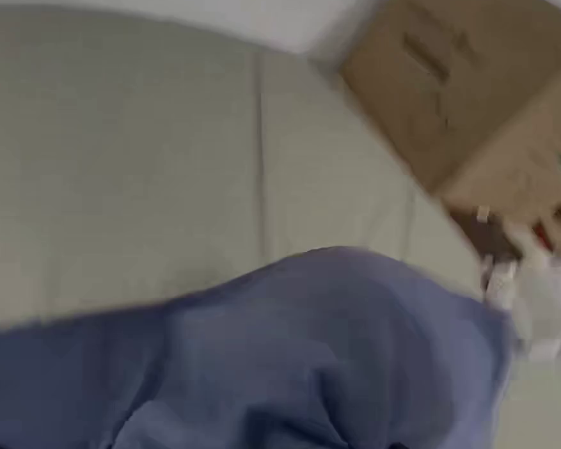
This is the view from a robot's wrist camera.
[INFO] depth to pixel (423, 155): 72.5 centimeters
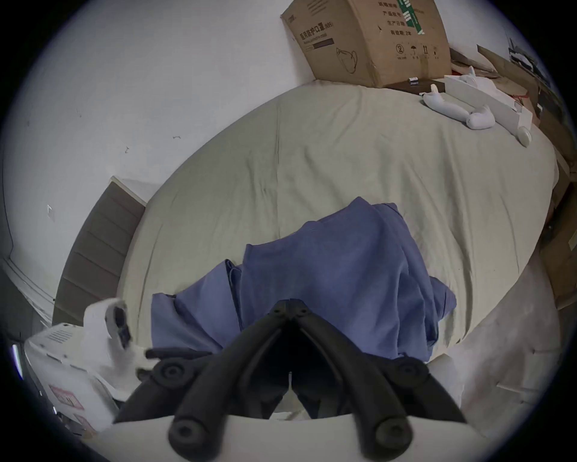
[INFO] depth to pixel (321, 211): 22.9 centimeters
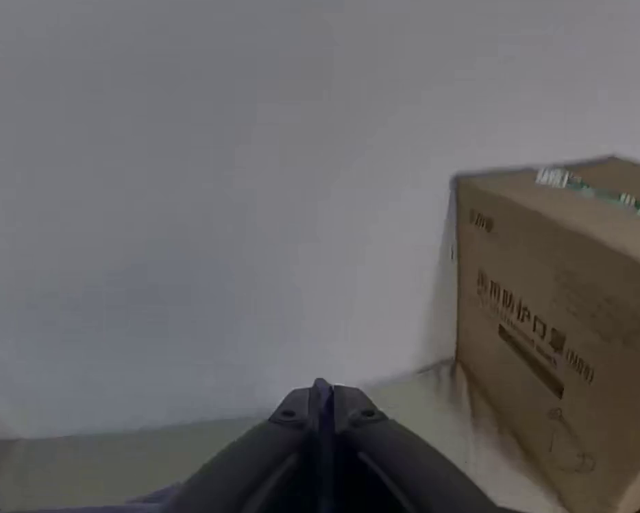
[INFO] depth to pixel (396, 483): 6.7 centimeters
